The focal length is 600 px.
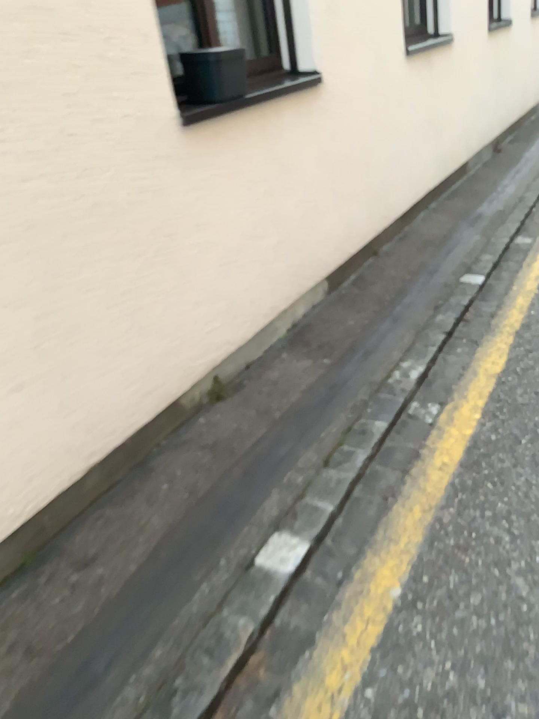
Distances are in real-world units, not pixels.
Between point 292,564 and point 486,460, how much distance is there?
78cm

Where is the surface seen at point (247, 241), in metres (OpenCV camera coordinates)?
(-0.09, -0.49, 2.67)

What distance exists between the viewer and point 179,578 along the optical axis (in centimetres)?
169

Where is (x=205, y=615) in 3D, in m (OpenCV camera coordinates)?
(-0.17, 0.69, 1.58)

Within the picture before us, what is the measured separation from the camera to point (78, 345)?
1891mm

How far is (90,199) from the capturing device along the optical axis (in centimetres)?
186

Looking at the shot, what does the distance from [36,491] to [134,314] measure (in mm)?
662

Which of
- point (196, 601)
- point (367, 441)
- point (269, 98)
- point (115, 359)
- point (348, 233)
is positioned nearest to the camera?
point (196, 601)

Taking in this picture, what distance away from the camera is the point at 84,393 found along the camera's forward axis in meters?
1.94

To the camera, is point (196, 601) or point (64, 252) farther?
point (64, 252)

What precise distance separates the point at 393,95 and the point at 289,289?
6.03ft

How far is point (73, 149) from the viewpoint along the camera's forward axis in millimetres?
1776

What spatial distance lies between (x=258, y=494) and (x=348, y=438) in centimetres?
42

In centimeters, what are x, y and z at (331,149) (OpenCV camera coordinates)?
(34, -111, 329)

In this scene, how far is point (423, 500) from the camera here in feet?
6.22

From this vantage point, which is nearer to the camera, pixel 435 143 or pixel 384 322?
pixel 384 322

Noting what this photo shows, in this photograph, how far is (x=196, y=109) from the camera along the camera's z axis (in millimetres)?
2311

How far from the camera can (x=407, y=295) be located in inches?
132

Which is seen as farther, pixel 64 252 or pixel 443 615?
pixel 64 252

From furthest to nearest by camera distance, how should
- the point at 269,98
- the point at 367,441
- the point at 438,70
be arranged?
the point at 438,70
the point at 269,98
the point at 367,441

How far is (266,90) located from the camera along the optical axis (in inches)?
106

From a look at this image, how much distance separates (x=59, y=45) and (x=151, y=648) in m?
1.64

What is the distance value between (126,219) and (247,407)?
2.93 feet
